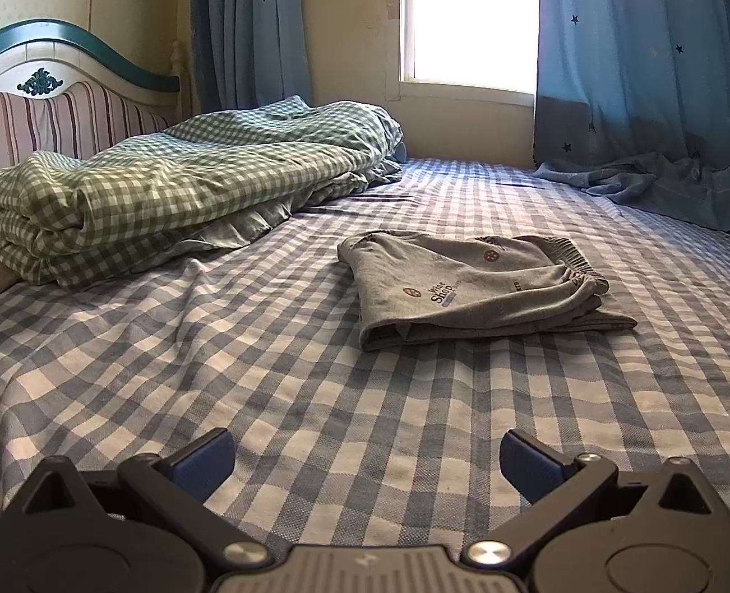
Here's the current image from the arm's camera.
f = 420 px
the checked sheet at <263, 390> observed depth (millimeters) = 278
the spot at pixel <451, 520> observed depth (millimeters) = 177
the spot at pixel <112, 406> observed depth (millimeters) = 252
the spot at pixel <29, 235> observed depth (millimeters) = 396
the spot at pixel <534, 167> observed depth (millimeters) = 1350
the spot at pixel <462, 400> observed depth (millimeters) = 267
